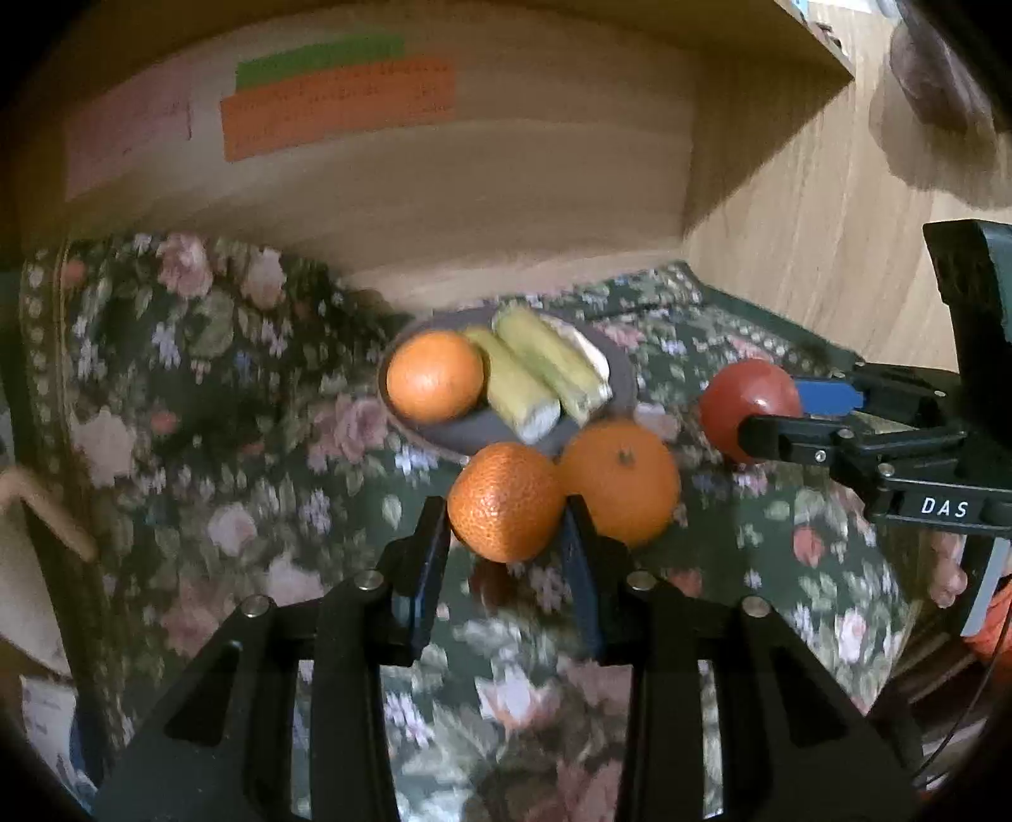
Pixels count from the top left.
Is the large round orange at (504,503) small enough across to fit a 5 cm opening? Yes.
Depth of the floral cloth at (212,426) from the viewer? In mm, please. 220 mm from the camera.
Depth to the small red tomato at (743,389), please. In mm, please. I'd say 141 mm.
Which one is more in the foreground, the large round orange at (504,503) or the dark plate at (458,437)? The large round orange is nearer.
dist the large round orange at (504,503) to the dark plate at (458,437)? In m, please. The distance is about 0.151 m.
